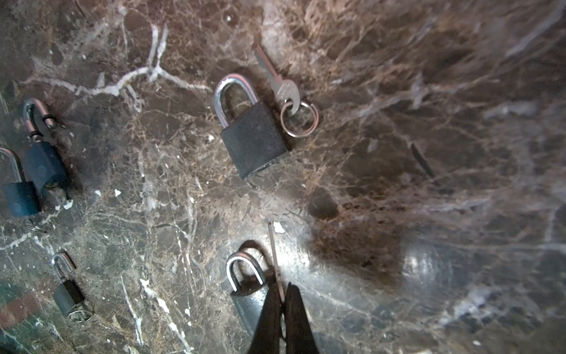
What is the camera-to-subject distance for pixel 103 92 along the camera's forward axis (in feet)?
0.51

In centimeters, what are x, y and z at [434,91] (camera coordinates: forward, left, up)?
(8.2, -6.4, 3.6)

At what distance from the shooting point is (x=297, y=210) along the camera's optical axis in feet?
0.37

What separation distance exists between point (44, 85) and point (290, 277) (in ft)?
0.88

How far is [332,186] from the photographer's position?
0.10 m

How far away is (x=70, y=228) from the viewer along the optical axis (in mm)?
209

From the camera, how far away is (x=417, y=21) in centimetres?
8.0

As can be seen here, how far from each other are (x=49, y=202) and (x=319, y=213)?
0.967 ft

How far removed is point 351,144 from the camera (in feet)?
0.32

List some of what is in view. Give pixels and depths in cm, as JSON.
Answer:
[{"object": "brown marble tabletop", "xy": [428, 122], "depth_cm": 8.5}, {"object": "ringed key", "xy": [285, 88], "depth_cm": 9.8}, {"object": "dark grey padlock", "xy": [246, 303], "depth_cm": 12.3}, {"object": "slim silver key", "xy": [272, 241], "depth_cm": 12.3}]

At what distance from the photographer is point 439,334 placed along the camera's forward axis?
0.10 m

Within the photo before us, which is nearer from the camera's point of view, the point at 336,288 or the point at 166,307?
the point at 336,288

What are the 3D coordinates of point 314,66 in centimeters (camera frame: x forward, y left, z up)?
(9.7, -1.6, 5.4)

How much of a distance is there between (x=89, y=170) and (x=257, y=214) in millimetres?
171

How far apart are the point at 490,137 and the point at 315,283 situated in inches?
4.06

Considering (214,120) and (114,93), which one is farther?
(114,93)

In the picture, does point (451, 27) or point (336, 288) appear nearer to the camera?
point (451, 27)

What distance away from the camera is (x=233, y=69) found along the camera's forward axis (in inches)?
4.44
